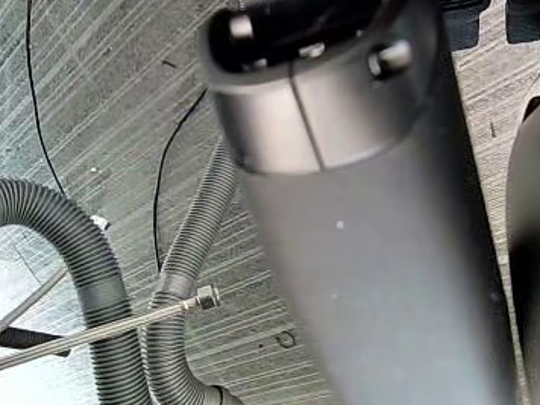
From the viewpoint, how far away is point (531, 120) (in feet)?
0.33

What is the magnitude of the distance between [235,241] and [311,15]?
0.81m

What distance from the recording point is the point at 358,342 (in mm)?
60

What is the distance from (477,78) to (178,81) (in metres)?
0.48

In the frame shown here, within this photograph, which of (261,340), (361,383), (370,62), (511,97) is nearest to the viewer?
(370,62)

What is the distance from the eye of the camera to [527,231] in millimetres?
76

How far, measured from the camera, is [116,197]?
0.96 metres

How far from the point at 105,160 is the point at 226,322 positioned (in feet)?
1.31

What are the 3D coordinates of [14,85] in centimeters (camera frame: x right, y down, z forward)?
(-51.7, -24.1, 99.5)

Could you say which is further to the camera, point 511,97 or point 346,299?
point 511,97

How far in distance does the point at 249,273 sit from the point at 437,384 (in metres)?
0.81

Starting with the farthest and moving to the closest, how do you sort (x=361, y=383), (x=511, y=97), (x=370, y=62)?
(x=511, y=97) > (x=361, y=383) > (x=370, y=62)

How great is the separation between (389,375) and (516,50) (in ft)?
2.13

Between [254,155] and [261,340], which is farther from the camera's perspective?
[261,340]

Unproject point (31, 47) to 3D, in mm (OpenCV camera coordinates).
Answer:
(-451, -297, 922)

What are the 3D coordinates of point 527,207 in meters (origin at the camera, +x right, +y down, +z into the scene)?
(0.047, 0.001, 0.079)

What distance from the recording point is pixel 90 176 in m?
0.97

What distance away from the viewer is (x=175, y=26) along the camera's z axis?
73.7 centimetres

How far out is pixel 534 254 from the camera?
7.2 centimetres

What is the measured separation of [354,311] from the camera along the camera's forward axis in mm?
58

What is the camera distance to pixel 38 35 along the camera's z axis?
0.90 metres

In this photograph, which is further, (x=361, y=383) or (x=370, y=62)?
(x=361, y=383)
